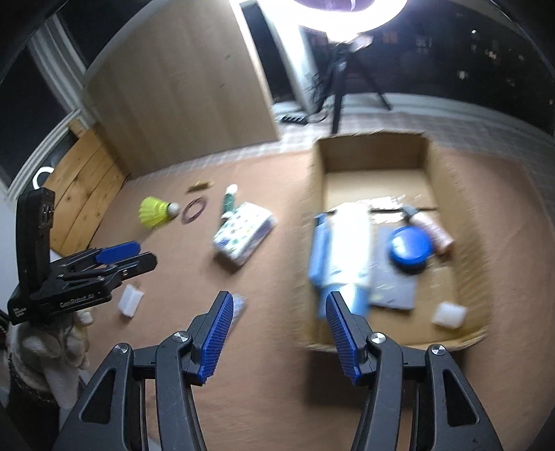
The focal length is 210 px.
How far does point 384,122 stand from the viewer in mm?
354

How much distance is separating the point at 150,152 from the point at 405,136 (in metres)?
0.629

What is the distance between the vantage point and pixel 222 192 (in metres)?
0.375

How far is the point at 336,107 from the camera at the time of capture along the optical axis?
0.322 meters

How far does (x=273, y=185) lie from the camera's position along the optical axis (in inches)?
13.34

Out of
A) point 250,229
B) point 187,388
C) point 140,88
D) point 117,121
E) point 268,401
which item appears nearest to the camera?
point 187,388

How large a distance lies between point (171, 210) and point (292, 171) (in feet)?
0.777

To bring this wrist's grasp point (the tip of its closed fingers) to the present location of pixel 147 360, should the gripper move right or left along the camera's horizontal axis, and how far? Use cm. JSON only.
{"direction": "left", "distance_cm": 5.3}

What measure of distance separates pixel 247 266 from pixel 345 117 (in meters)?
0.380

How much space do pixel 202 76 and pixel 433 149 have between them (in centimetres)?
43.6

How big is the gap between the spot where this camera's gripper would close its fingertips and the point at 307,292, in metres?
0.053

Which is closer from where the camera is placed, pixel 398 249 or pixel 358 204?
pixel 398 249

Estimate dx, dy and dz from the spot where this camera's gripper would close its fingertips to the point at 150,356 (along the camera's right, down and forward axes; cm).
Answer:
(-5.2, 1.0, -6.4)

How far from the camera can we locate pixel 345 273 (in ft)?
0.616

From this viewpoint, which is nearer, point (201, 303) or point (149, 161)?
point (201, 303)

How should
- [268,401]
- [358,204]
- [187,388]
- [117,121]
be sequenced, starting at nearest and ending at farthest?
[187,388] → [268,401] → [358,204] → [117,121]

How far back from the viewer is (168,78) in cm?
32.7

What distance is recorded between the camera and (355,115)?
1.291 feet

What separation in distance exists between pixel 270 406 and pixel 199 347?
169mm

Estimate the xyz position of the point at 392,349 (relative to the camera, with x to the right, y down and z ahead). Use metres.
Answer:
(0.044, 0.042, 0.066)

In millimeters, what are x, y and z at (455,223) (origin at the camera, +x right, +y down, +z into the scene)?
(194, -19, 174)

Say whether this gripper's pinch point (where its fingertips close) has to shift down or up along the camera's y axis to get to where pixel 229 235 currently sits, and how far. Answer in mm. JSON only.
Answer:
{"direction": "up", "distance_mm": 43}

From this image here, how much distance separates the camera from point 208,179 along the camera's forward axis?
41.5 centimetres

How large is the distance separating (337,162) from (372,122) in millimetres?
182

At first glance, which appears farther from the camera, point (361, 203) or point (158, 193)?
point (158, 193)

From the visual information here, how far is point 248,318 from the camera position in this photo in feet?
0.775

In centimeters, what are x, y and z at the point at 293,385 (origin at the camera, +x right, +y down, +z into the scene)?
(1.5, 14.7, 18.1)
